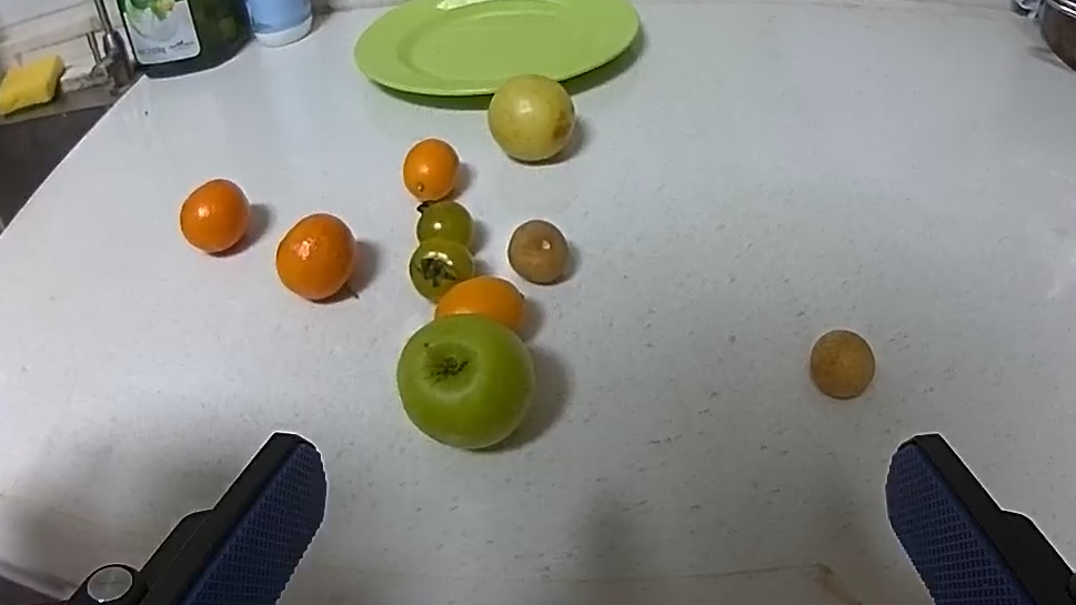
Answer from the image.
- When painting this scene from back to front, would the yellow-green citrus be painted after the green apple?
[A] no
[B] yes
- [A] no
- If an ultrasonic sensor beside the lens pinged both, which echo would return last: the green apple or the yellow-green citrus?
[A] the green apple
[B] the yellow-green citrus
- [B] the yellow-green citrus
